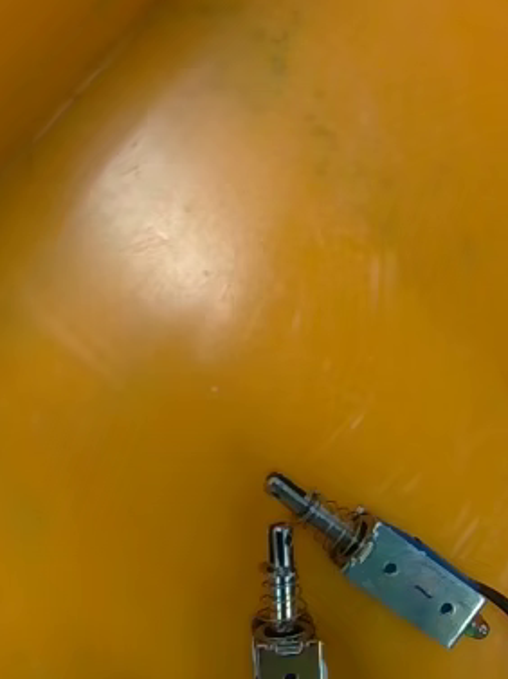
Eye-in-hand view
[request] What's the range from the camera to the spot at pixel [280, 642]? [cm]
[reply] 14.2 cm
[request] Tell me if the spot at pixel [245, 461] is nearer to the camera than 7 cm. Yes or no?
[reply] no
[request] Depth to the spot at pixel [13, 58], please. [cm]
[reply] 12.4 cm
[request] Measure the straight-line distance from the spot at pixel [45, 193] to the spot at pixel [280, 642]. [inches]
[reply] 4.2 in
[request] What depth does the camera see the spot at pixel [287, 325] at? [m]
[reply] 0.157 m
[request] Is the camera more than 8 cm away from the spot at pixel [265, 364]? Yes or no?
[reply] yes
